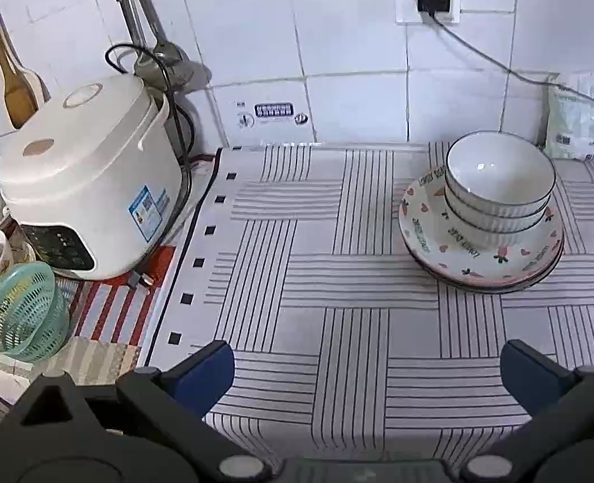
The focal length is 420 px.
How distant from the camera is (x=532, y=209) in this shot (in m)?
0.370

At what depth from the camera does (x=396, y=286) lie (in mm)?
476

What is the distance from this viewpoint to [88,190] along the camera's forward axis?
454 mm

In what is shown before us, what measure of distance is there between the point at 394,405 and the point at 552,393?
1.057ft

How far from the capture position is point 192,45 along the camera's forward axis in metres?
0.575

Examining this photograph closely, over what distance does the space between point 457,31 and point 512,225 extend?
0.956ft

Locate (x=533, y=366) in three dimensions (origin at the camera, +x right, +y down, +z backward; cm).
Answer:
(6.7, 3.6, -10.5)

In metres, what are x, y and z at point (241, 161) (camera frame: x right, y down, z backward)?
(-0.091, -0.127, -0.672)

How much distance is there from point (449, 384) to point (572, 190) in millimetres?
350

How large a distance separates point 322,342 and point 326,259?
113 millimetres

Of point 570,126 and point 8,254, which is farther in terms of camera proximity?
point 8,254

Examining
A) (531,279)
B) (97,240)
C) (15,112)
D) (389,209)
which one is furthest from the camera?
(15,112)

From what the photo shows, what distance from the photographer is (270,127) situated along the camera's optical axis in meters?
0.672

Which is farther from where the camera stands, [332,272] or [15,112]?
[15,112]

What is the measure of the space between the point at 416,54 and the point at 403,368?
0.415m

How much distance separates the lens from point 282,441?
390 mm

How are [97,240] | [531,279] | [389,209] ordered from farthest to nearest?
[389,209]
[97,240]
[531,279]

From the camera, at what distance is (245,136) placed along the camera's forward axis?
2.275 feet

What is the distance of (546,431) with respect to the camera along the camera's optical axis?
0.204 feet

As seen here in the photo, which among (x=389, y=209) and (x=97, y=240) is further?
(x=389, y=209)

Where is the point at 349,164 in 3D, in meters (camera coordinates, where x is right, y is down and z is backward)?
(0.077, -0.116, -0.629)

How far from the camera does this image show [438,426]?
14.34 inches

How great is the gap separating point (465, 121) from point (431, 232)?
23.1 centimetres
